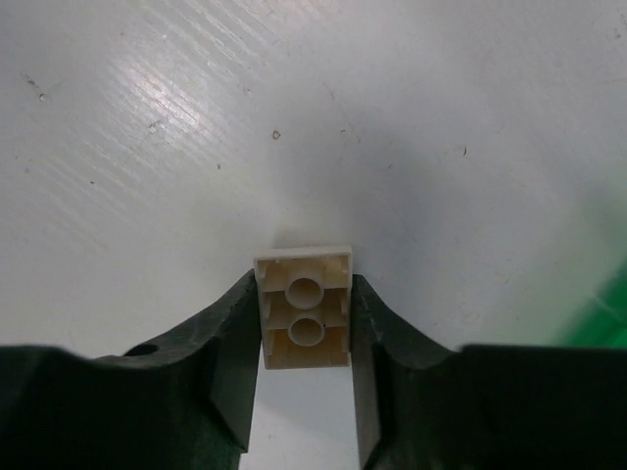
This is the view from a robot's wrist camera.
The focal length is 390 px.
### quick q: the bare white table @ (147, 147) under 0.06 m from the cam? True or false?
false

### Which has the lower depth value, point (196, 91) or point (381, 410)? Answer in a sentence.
Of point (381, 410) and point (196, 91), the one nearer the lens is point (381, 410).

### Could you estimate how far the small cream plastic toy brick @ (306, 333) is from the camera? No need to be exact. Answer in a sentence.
The small cream plastic toy brick @ (306, 333) lies at roughly 0.13 m from the camera.

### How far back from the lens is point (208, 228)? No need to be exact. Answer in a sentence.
The camera sees point (208, 228) at a depth of 0.14 m.

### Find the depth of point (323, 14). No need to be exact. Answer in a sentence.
Point (323, 14) lies at roughly 0.11 m from the camera.

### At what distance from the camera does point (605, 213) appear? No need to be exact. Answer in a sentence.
The distance between the camera and point (605, 213) comes out to 0.14 m.

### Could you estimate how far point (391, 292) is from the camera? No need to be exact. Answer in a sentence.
From the lens, point (391, 292) is about 0.15 m away.

